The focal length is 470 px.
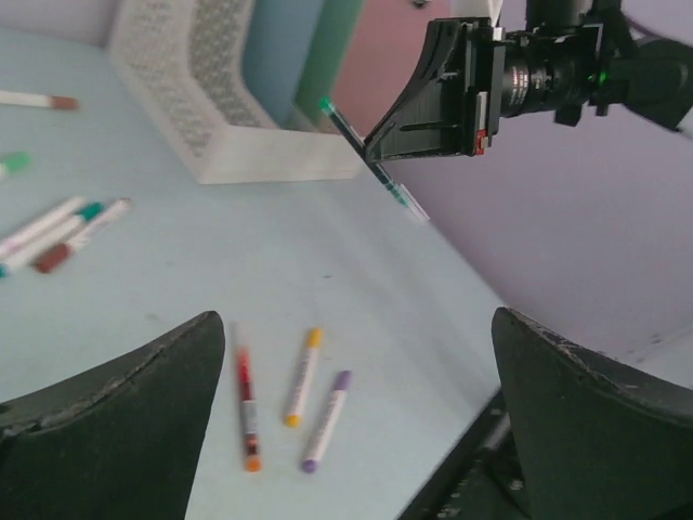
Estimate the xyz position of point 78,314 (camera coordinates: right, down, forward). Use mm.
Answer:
(-215, 44, 378)

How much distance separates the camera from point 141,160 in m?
0.545

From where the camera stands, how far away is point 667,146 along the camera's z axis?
69.7 cm

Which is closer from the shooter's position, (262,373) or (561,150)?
(262,373)

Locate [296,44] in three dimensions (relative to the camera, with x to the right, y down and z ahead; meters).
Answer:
(-0.061, -0.264, 0.572)

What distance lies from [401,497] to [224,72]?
22.19 inches

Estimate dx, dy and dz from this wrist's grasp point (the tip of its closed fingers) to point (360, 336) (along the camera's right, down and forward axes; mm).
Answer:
(14, 73, 410)

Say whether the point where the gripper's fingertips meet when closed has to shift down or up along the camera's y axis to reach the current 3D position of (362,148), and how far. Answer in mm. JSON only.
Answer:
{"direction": "up", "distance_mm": 106}

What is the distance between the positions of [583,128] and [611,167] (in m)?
0.080

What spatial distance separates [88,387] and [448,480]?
474 mm

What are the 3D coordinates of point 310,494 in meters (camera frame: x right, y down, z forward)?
(-0.030, 0.196, 0.387)

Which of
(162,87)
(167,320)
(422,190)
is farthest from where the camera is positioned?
(422,190)

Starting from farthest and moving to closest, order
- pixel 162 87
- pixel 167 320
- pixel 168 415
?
1. pixel 162 87
2. pixel 167 320
3. pixel 168 415

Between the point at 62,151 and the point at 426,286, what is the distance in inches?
20.03

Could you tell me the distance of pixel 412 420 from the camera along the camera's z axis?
51.3 centimetres

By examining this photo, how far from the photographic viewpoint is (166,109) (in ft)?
1.954

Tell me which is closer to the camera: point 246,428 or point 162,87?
point 246,428

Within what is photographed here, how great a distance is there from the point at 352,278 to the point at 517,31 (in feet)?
1.166

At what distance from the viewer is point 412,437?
496mm

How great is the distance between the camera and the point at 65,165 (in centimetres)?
47.5

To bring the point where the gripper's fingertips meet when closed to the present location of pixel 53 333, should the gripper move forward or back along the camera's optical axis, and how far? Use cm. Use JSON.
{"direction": "forward", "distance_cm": 20.8}

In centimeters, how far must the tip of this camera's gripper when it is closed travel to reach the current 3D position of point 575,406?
7.4

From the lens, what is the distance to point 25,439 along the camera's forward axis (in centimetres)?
6.3

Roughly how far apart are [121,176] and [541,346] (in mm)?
510

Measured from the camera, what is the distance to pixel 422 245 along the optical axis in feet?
2.694

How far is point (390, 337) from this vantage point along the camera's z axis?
23.22 inches

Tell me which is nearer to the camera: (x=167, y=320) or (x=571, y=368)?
(x=571, y=368)
